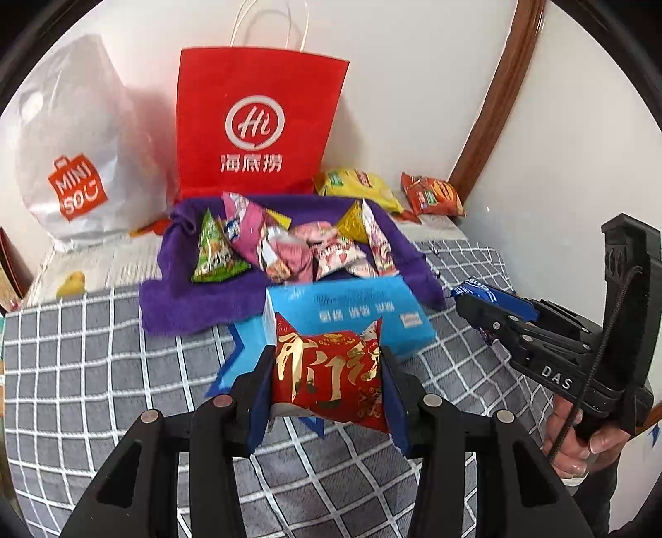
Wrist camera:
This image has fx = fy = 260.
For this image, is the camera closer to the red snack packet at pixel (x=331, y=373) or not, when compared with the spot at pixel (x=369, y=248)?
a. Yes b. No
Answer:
a. Yes
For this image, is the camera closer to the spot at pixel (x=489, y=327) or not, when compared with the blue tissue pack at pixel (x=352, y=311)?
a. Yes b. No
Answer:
a. Yes
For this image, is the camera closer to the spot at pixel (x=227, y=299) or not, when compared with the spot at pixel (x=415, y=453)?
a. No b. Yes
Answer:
a. No
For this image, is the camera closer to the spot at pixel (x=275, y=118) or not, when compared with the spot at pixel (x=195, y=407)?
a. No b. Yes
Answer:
a. No
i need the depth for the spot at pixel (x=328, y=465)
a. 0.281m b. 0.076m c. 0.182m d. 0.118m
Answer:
c. 0.182m
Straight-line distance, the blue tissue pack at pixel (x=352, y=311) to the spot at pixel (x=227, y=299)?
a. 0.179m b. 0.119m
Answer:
b. 0.119m
